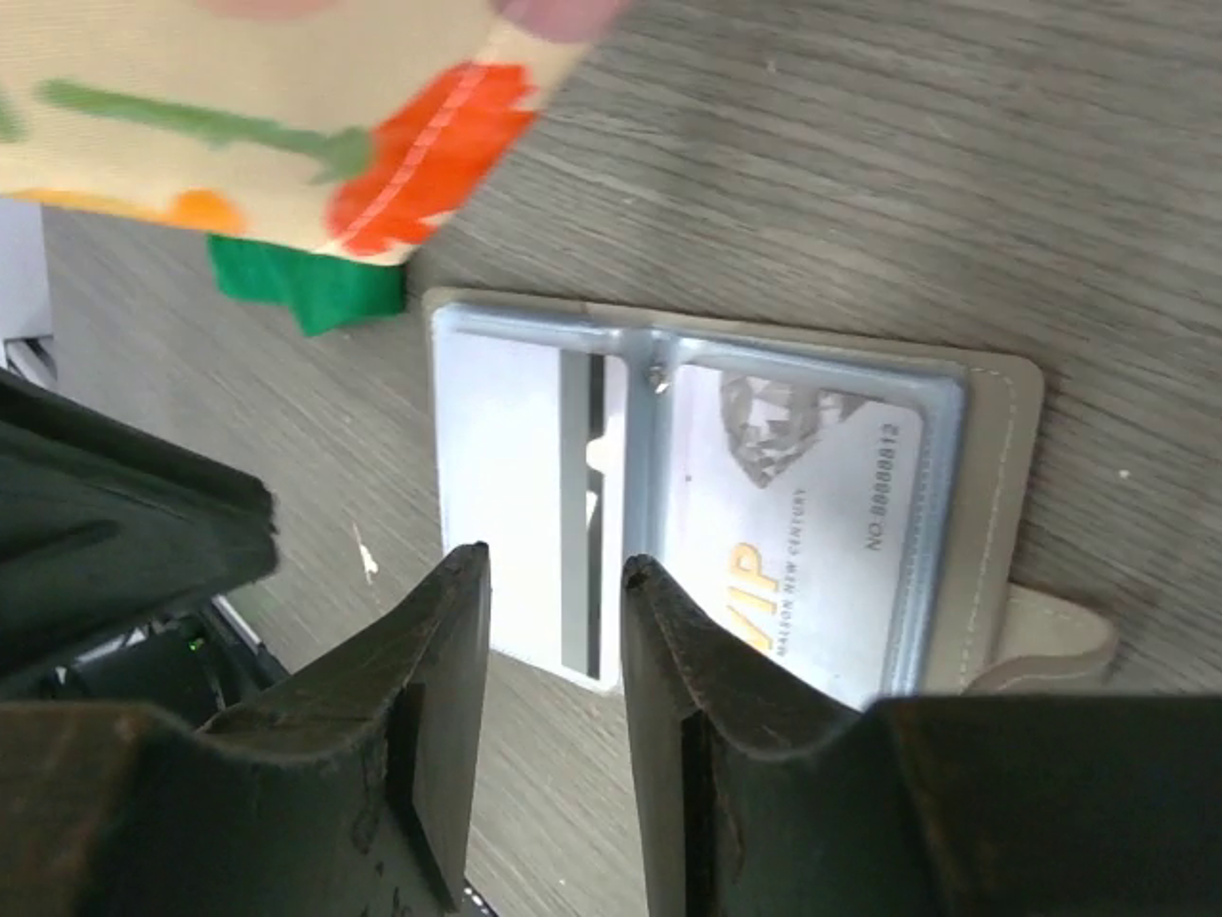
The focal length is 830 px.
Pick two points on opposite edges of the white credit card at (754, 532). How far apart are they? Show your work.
Actual span ≈ 5.3 cm
Opposite edges: (664, 516), (905, 560)
Span in pixels = √((905 − 664)² + (560 − 516)²) = 245 px
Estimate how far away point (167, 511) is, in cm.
18.1
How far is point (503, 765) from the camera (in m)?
0.279
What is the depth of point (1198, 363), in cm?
12.3
